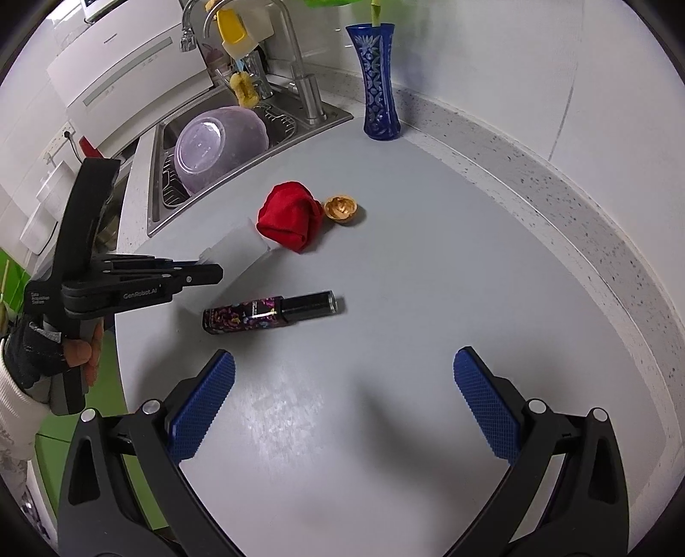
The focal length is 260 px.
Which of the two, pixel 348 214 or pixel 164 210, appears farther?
pixel 164 210

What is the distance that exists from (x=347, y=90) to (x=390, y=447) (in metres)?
0.565

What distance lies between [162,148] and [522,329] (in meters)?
0.884

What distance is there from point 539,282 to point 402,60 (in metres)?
0.346

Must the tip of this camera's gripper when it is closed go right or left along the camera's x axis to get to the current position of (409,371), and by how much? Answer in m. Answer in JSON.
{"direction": "right", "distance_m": 0.052}

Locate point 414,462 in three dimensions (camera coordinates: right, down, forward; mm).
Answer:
(55, 139, 158)

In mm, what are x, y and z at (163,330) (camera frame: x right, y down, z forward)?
(-207, 61, 249)

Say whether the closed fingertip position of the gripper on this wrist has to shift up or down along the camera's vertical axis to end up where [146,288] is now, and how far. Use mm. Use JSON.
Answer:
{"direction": "up", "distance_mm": 29}

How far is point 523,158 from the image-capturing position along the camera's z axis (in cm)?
22.2

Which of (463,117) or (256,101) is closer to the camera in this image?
(463,117)

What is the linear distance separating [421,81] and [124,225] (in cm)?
57.9

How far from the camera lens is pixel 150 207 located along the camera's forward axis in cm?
37.9

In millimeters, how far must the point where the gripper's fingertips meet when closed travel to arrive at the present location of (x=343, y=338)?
89

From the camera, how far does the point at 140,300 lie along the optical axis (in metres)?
0.138

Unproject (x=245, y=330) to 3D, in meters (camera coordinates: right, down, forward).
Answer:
(-0.092, 0.050, 0.234)

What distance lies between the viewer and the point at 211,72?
0.709m

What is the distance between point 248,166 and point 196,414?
0.379 meters

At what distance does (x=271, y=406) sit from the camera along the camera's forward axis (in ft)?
0.644

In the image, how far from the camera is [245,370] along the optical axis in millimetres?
215

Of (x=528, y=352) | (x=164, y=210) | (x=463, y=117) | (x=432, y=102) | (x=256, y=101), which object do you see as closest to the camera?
(x=528, y=352)

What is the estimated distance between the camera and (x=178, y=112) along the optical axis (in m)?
0.717

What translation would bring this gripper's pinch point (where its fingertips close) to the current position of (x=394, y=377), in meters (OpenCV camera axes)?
(0.040, 0.042, 0.065)

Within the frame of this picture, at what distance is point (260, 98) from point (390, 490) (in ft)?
2.560

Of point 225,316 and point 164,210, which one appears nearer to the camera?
point 225,316

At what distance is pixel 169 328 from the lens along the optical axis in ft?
0.816

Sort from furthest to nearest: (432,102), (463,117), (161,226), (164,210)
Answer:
(164,210), (161,226), (432,102), (463,117)

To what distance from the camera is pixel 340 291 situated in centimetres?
24.0
